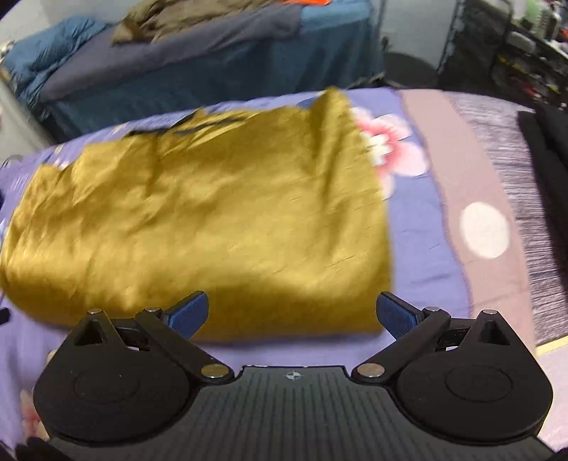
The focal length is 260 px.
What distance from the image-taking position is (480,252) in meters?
0.24

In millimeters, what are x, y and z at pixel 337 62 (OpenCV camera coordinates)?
(136, -501, 667)

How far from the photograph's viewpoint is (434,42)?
2.910ft

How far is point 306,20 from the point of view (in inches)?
20.30

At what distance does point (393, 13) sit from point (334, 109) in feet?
3.70

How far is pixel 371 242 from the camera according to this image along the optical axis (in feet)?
0.69

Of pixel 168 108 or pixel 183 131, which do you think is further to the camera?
pixel 168 108

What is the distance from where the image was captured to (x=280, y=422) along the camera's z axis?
4.2 centimetres

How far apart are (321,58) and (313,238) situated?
65.6 cm

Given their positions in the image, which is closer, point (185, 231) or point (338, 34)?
point (185, 231)

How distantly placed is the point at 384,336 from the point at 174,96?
3.107ft

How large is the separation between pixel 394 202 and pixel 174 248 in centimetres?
22.9

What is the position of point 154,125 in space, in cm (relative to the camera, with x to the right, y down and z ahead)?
(-24.1, -18.7, 39.4)

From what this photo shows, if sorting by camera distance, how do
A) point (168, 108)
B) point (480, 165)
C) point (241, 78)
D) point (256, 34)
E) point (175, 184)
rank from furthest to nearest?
point (168, 108)
point (241, 78)
point (256, 34)
point (480, 165)
point (175, 184)

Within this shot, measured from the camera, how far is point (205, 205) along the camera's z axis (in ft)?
0.72

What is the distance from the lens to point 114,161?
274 mm

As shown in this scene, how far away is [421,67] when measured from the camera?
825 millimetres
